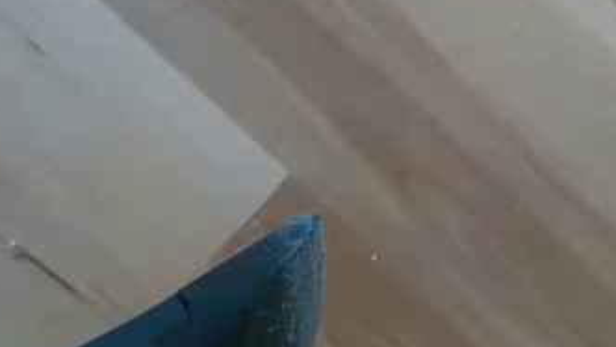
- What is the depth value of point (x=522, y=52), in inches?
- about 6.3 inches
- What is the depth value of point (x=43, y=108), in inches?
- about 6.5 inches
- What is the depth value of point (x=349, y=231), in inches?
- about 6.3 inches
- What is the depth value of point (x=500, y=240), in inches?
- about 6.3 inches
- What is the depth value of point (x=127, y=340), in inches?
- about 2.7 inches
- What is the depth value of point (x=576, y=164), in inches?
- about 6.3 inches
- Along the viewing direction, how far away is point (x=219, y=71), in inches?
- about 6.4 inches
